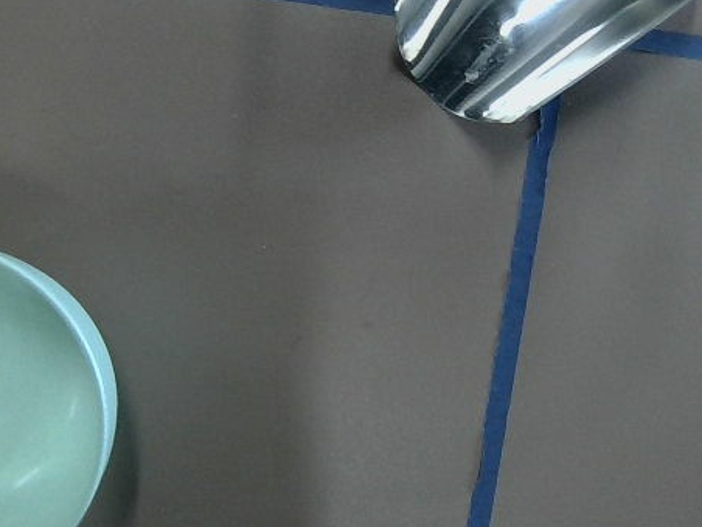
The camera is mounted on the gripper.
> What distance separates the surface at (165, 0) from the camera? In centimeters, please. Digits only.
30.8
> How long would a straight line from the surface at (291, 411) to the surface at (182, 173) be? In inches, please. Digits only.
4.6
